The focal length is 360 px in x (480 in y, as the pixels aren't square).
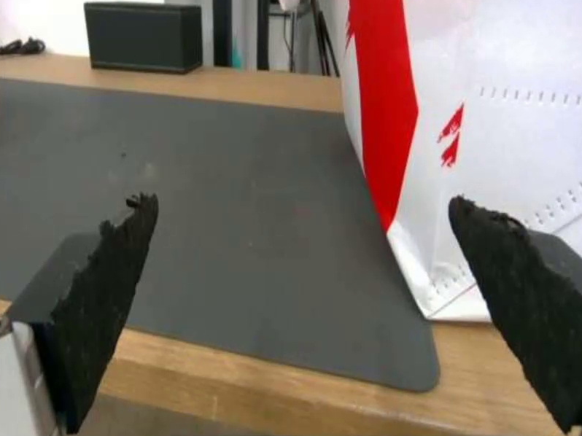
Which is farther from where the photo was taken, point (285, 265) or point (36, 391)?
point (285, 265)

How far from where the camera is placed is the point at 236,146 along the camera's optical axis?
16.61 inches

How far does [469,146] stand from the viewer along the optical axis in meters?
0.176

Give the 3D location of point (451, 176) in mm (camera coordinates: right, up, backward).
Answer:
(81, 16, -182)

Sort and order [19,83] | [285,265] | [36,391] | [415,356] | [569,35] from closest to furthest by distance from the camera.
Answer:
1. [36,391]
2. [569,35]
3. [415,356]
4. [285,265]
5. [19,83]

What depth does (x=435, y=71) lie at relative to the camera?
6.77 inches

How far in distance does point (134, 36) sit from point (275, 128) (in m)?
0.400

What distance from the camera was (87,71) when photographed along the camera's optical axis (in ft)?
2.287

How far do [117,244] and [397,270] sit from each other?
20.6 cm

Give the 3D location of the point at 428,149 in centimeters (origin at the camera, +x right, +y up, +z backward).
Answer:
(7.1, 2.7, -18.6)

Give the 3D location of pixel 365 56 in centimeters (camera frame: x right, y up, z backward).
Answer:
(4.3, 7.0, -20.4)

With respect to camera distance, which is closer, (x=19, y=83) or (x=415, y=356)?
(x=415, y=356)

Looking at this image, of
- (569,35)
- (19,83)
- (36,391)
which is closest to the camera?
(36,391)

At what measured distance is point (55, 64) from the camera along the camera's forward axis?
72.9cm

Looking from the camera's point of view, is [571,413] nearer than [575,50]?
Yes

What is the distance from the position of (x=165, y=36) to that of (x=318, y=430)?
2.174ft

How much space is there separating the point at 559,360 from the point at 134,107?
0.544m

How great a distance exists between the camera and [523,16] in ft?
0.524

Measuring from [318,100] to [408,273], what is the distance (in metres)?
0.434

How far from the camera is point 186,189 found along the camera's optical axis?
33.4cm

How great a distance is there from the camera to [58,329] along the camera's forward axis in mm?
76

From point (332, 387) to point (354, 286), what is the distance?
0.229ft

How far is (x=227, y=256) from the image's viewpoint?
0.262m
